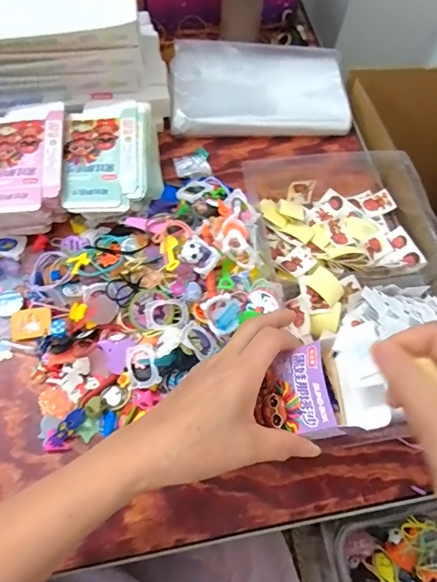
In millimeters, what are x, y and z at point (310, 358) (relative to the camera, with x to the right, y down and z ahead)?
(69, 51, 321)

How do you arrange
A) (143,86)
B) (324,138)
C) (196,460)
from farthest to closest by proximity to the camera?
(324,138), (143,86), (196,460)

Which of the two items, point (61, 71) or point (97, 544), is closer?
point (97, 544)

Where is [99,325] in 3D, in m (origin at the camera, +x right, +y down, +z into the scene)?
(-0.122, 0.035, 0.437)

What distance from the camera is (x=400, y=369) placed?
10.01 inches

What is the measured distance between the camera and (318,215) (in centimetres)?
53.6

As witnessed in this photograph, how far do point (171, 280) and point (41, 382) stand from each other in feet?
0.544

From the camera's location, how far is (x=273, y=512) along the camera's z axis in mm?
393

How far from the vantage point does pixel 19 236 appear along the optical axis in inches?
19.55

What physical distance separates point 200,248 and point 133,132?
18.1 centimetres

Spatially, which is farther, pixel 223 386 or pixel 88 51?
pixel 88 51

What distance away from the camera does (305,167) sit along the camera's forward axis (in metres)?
0.584

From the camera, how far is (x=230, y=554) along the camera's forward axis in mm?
454

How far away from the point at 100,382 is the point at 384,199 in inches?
16.02

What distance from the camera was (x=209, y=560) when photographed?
447 mm

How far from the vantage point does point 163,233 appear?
1.507 ft

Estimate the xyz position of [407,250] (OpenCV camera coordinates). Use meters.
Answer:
(0.226, -0.049, 0.510)

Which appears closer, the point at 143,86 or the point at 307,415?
the point at 307,415

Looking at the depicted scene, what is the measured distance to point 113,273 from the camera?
452 mm

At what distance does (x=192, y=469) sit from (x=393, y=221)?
0.407 m

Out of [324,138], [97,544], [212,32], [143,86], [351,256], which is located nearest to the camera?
[97,544]

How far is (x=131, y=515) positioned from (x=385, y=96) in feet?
2.294

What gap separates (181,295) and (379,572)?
1.517 feet
